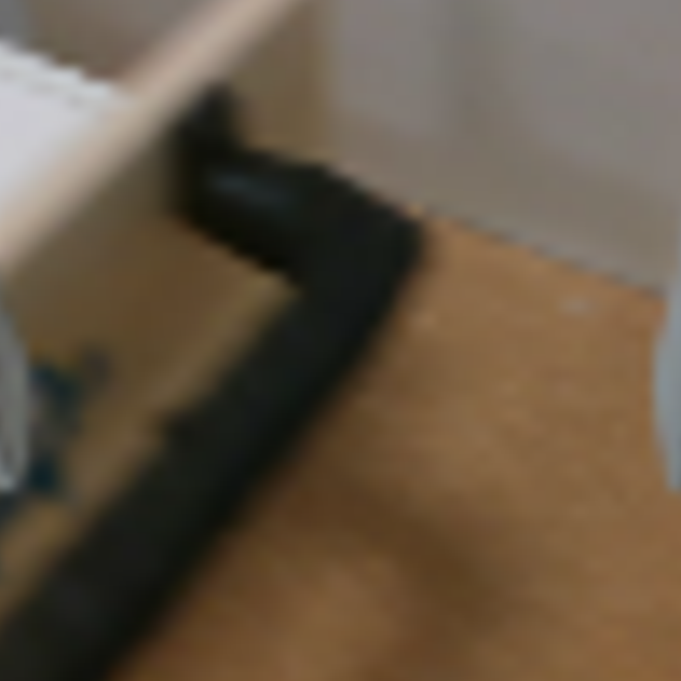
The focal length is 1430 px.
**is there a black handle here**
yes

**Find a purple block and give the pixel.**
not in the image

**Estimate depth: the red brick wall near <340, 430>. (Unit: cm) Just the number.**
can't see any red brick wall

